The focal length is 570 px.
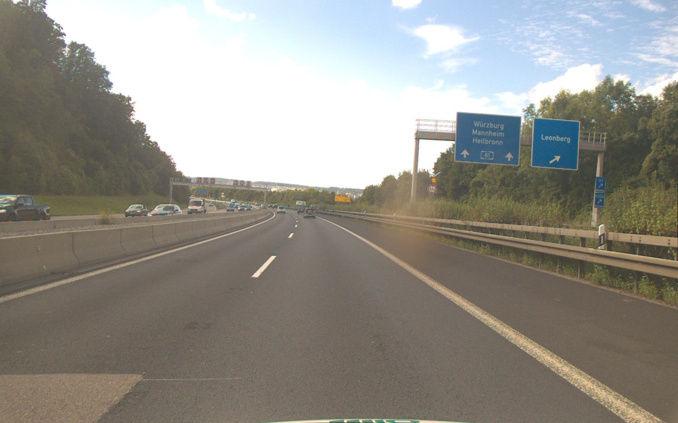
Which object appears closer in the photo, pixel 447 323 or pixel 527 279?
pixel 447 323

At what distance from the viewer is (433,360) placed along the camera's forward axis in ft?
19.3

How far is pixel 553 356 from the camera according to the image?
6096 millimetres

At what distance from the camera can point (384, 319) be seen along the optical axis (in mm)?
8022

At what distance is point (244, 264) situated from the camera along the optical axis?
1569cm

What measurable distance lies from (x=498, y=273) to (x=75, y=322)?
9.96 metres

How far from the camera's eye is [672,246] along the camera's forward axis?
11.7 metres

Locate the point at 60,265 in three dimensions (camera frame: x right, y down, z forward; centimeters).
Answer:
(-660, 128, 1327)

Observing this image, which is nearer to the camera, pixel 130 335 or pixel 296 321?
pixel 130 335

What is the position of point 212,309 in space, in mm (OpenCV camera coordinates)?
(-2005, 1472, 8657)

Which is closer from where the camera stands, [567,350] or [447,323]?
[567,350]

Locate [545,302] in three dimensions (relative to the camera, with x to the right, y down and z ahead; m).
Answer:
(3.44, 1.54, 9.77)

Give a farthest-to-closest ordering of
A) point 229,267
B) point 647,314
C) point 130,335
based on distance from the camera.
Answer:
1. point 229,267
2. point 647,314
3. point 130,335

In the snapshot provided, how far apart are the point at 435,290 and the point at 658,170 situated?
133ft

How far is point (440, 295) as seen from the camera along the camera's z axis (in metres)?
10.4

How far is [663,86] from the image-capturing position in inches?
1698

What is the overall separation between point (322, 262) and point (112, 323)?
9.53 m

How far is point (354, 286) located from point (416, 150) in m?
37.7

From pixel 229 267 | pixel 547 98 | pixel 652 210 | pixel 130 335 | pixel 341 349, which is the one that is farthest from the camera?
pixel 547 98

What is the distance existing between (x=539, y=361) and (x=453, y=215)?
2701 centimetres

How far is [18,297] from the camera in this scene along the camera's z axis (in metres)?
9.52

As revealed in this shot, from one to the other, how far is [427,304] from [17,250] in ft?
27.5

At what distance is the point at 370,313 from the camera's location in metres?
8.42
